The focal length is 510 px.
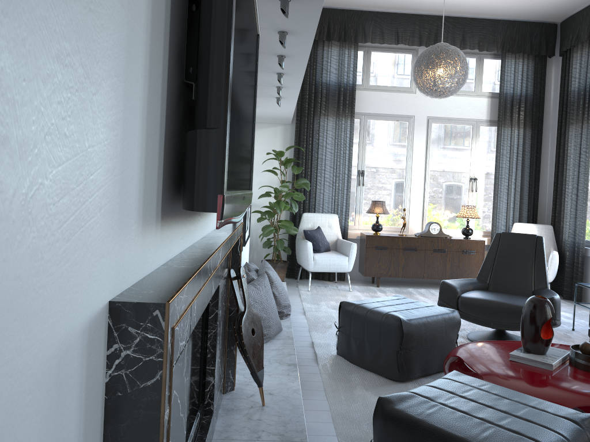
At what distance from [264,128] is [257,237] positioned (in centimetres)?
135

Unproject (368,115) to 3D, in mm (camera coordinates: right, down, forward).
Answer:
(910, -1049, 6326)

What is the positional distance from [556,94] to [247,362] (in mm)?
5890

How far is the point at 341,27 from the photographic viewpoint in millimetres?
6128

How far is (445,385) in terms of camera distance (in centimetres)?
191

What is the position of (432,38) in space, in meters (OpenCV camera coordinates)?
(1.66, -1.96, 6.18)

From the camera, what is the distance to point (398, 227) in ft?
20.9

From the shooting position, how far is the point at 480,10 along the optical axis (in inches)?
237

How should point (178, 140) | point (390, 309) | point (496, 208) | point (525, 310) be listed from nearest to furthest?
point (178, 140) → point (525, 310) → point (390, 309) → point (496, 208)

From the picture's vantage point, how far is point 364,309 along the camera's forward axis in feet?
10.4

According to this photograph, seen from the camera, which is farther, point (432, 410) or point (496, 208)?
point (496, 208)

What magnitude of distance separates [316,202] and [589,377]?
13.6 ft

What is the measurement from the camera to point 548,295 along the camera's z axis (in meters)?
3.63

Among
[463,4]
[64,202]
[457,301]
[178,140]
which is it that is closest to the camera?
[64,202]

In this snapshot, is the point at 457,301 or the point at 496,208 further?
the point at 496,208

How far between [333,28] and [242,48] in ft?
16.9

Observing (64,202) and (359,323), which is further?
(359,323)

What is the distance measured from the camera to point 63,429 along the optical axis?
0.54m

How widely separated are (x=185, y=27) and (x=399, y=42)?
17.8ft

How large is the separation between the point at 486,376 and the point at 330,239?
3.75 metres

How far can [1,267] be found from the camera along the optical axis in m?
0.40

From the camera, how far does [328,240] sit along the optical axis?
19.8 ft

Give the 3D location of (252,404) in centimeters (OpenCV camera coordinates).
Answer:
(-18, 87, 218)
